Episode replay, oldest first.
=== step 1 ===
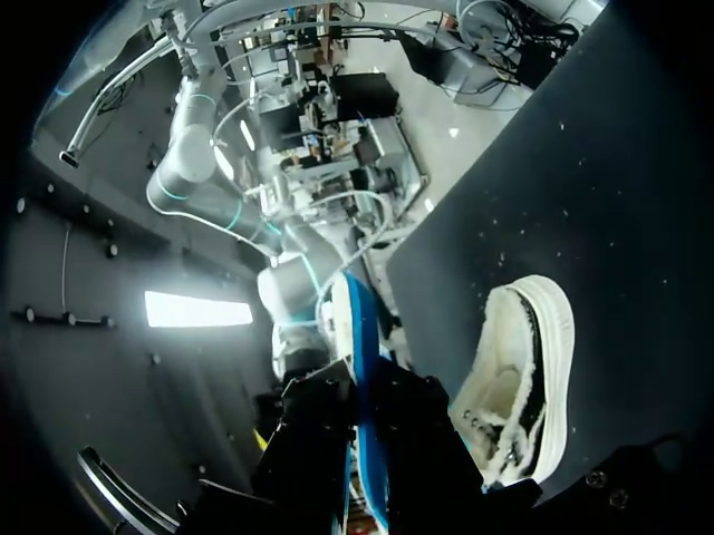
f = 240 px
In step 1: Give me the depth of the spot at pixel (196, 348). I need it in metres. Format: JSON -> {"estimate_m": 2.61}
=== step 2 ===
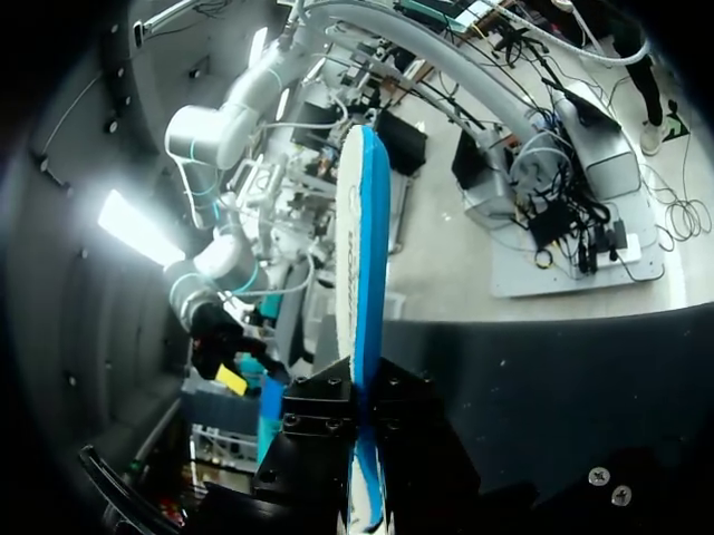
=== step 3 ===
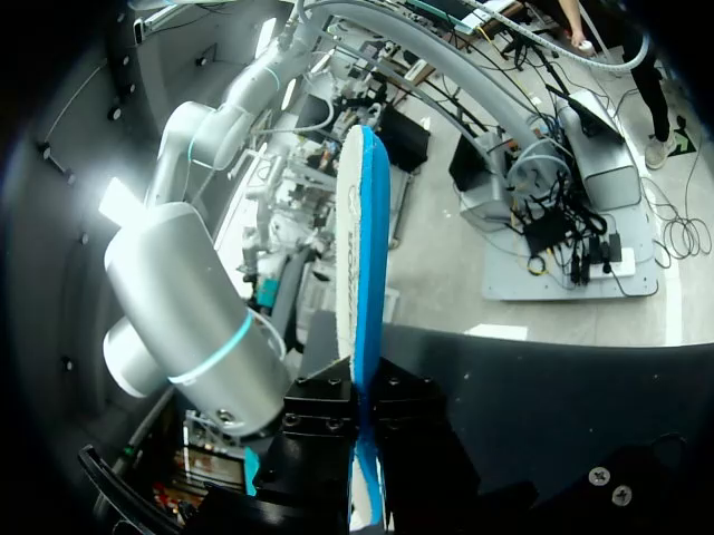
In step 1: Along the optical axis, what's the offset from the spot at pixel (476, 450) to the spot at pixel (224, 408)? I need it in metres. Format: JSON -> {"estimate_m": 2.51}
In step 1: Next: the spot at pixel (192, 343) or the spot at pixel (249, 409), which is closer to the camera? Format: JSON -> {"estimate": "spot at pixel (192, 343)"}
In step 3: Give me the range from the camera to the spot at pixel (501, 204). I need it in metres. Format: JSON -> {"estimate_m": 0.78}
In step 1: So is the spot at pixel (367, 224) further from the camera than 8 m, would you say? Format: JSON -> {"estimate": false}
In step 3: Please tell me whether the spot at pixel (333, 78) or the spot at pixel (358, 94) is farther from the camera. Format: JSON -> {"estimate": "spot at pixel (333, 78)"}
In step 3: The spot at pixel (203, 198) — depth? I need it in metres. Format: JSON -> {"estimate_m": 4.15}
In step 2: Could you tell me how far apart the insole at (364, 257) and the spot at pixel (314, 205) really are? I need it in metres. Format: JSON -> {"estimate_m": 3.90}
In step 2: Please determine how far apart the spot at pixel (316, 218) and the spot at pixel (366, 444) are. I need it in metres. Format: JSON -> {"estimate_m": 3.95}
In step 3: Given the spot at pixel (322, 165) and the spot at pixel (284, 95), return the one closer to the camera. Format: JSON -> {"estimate": "spot at pixel (322, 165)"}
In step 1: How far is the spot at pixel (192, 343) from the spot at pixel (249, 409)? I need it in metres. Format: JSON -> {"estimate_m": 1.67}
